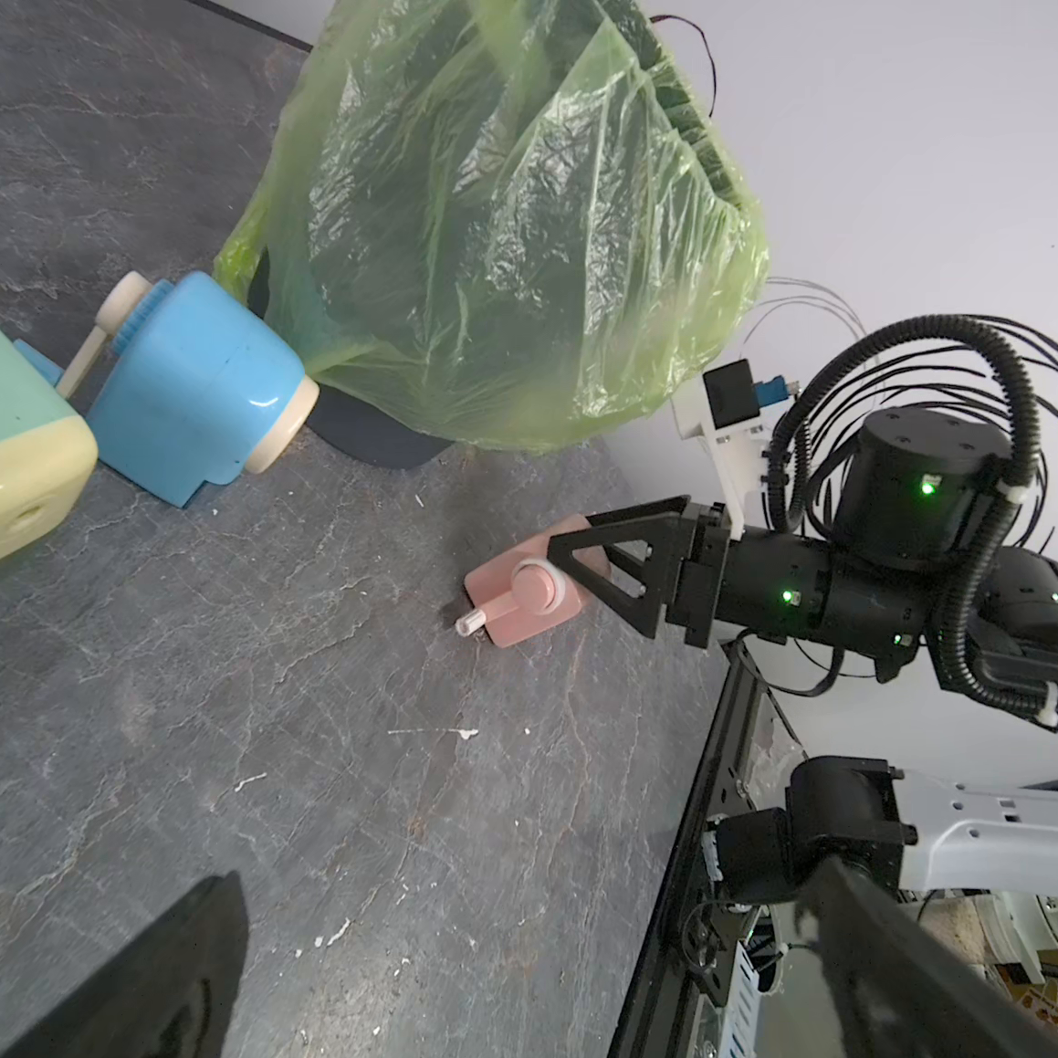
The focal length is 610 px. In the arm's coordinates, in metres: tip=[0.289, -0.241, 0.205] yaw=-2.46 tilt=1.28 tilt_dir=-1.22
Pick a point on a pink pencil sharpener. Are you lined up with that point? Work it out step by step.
Pink pencil sharpener: pixel (523, 591)
Spot straight below the gripper: (90, 988)
Gap right in the picture ≈ 0.153 m
Gap up in the picture ≈ 0.201 m
Picture right, in the arm's axes = (cos(yaw), sin(yaw)) = (cos(-2.46), sin(-2.46)) = (-0.777, -0.630)
Picture up, in the arm's axes = (-sin(yaw), cos(yaw)) = (0.630, -0.777)
Move = gap right × picture right + gap up × picture up = 0.153 × (-0.777, -0.630) + 0.201 × (0.630, -0.777) = (0.008, -0.253) m
Goal = tip + move = (0.289, -0.241) + (0.008, -0.253) = (0.297, -0.494) m
Length of the move = √(0.008² + (-0.253)²) = 0.253 m
Lined up (within 0.02 m)? 0.253 ≥ 0.02, so no
